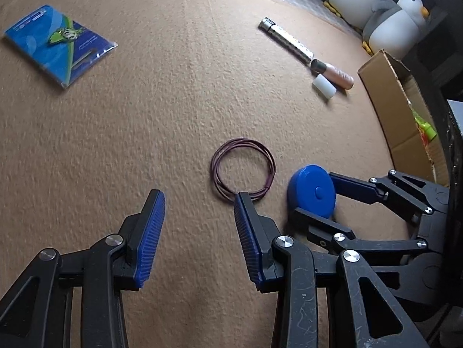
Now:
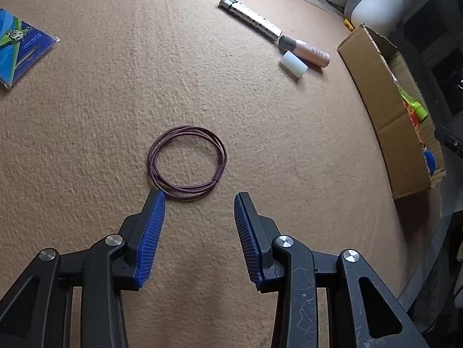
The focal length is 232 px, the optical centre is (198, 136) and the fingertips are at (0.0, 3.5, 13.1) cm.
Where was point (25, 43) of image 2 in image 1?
[80, 44]
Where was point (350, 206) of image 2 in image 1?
[371, 213]
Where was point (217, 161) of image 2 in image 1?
[267, 172]
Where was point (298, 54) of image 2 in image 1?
[328, 77]
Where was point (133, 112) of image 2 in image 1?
[195, 123]
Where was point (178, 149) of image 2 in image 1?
[236, 159]
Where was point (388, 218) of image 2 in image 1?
[400, 227]
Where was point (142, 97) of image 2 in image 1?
[202, 109]
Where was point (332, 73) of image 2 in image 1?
[354, 95]
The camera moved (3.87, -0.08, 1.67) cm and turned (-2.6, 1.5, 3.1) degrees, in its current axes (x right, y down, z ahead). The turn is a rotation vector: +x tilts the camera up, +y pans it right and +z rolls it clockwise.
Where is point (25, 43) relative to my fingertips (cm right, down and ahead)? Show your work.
Same point in image 1: (80, 44)
Lens distortion: too large to triangulate
Depth by eye ≈ 14.4 cm
Right of the camera ≈ -14.8 cm
Down from the camera ≈ -7.8 cm
From the fingertips = (right, down, depth) - fingertips = (-14.8, -7.8, 14.4) - (0.0, 3.5, 13.1) = (-14.8, -11.3, 1.3) cm
Would closing now pinch that exact spot? no
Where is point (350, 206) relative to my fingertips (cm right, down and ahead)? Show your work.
Same point in image 1: (371, 213)
Lens distortion: too large to triangulate
Depth by eye ≈ 19.0 cm
Right of the camera ≈ 15.3 cm
Down from the camera ≈ 7.1 cm
From the fingertips = (right, down, depth) - fingertips = (15.3, 7.1, 19.0) - (0.0, 3.5, 13.1) = (15.3, 3.6, 5.9) cm
Would closing now pinch that exact spot? no
